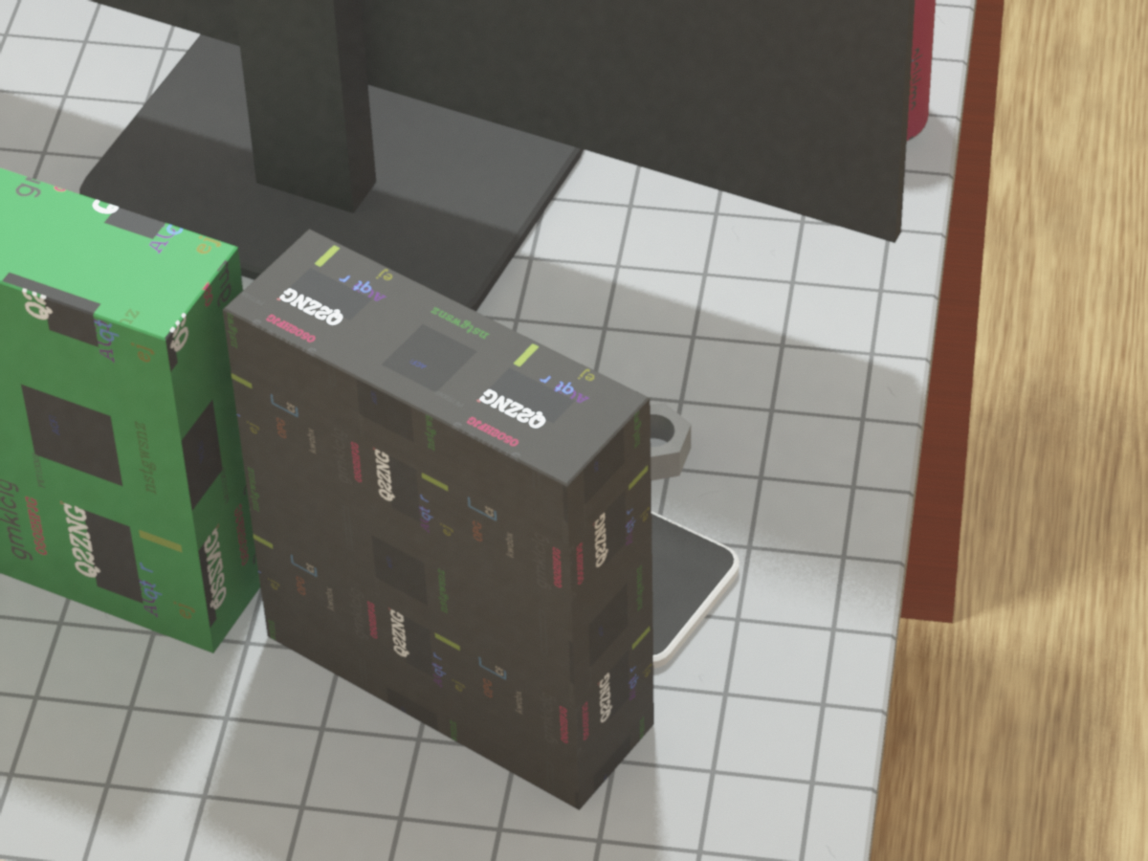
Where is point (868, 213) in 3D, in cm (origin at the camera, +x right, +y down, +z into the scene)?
(13.6, -10.1, 167.7)

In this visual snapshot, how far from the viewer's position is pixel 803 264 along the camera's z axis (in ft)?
5.837

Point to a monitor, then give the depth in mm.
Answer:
[523,66], 1710 mm

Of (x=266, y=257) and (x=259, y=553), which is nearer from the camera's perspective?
(x=259, y=553)

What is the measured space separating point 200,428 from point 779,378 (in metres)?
0.324

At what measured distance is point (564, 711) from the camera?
151.0 cm

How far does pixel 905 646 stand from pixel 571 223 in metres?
0.930

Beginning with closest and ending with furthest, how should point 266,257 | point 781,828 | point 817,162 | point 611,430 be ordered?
point 611,430, point 781,828, point 817,162, point 266,257

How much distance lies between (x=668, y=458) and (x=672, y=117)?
0.526 ft

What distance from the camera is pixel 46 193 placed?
5.023ft

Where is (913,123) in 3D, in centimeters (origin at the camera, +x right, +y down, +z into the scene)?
(17.1, -15.5, 182.4)

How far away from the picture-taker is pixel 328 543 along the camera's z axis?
1.540 metres

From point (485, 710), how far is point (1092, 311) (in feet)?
4.696

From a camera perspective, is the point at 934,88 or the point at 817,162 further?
the point at 934,88

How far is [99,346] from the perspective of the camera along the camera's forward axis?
1495 millimetres

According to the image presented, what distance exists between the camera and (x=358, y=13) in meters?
1.727

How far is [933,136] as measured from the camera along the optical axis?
1840 millimetres

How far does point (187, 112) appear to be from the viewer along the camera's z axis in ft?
6.072
